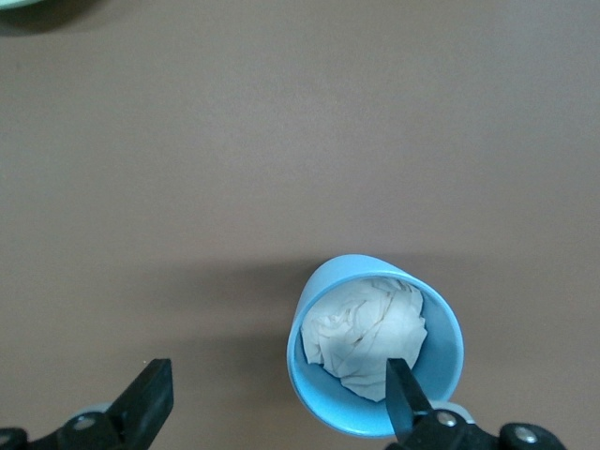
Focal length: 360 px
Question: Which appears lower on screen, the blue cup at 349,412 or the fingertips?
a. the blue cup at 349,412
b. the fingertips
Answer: a

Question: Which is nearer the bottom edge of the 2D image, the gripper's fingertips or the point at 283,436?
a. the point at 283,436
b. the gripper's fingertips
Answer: a

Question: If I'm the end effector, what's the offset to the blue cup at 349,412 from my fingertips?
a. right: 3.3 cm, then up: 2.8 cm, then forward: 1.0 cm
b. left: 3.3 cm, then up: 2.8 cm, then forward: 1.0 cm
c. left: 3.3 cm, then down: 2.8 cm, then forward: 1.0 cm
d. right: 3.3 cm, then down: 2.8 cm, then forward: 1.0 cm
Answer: d

